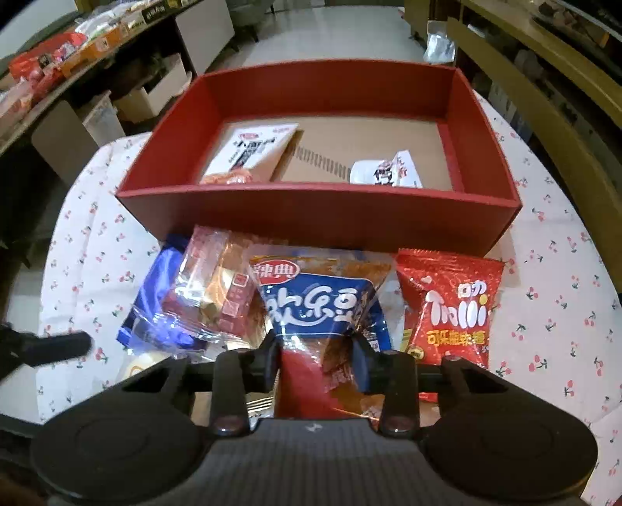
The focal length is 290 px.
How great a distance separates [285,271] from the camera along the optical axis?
142 mm

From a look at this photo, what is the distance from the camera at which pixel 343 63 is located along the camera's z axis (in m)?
0.238

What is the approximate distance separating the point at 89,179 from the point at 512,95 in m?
0.639

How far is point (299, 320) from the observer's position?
0.415ft

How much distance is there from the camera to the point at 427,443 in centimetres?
4.8

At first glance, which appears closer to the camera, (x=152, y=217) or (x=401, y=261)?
(x=401, y=261)

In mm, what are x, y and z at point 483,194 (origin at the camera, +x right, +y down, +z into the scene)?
(128, -58, 187)

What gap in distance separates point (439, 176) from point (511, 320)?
5.53 inches

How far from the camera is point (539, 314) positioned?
0.175 meters

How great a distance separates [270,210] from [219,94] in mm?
211

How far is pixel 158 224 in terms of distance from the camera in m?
0.214

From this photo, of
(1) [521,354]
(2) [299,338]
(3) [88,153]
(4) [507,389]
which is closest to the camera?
(4) [507,389]

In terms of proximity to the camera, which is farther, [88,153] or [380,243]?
[88,153]

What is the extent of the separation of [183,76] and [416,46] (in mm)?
1051

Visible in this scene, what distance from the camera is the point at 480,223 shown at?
0.161 metres

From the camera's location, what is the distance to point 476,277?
6.75 inches

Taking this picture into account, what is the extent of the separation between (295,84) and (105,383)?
0.344m

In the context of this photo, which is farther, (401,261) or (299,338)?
(401,261)

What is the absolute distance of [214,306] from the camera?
172 millimetres

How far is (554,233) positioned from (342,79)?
26.2 centimetres

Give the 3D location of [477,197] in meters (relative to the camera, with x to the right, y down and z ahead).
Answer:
(0.094, -0.042, 0.145)

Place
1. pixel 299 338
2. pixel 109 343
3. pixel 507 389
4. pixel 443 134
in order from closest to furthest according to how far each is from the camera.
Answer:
pixel 507 389 → pixel 299 338 → pixel 109 343 → pixel 443 134

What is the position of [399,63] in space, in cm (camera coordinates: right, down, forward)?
(8.5, -20.7, 22.6)
